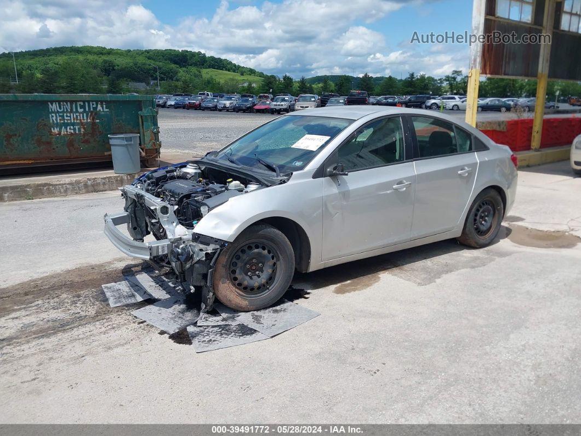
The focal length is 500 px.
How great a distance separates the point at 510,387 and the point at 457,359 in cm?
42

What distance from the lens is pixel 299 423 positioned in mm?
2941

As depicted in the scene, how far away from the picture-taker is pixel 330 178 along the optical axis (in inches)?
184

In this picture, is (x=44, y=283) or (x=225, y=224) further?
(x=44, y=283)

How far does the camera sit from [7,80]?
176ft

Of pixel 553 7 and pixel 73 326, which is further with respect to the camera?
pixel 553 7

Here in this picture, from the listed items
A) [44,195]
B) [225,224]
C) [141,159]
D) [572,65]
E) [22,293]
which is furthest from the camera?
[572,65]

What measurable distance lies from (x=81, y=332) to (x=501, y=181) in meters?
4.97

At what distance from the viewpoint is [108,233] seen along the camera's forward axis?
4.77m

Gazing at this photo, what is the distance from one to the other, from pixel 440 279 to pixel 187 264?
8.97 feet

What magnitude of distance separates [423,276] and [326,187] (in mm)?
1617

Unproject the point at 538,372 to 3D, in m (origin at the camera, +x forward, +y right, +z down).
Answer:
(3.51, 1.75, 1.09)

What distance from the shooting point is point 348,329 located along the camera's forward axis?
412 centimetres

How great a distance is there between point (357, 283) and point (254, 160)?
165 cm

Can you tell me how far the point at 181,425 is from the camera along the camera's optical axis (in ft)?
9.55

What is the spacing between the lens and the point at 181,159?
13234 millimetres

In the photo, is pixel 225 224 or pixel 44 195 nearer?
pixel 225 224

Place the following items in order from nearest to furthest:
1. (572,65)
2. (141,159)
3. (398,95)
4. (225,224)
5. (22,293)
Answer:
(225,224) < (22,293) < (141,159) < (572,65) < (398,95)

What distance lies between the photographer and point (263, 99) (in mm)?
52531

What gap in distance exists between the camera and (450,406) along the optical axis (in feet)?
10.2

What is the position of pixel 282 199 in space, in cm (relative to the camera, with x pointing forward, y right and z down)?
(433, -7, -16)

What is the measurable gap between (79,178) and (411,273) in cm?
743

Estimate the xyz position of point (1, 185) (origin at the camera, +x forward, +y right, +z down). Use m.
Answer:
(9.42, -5.48, -0.63)
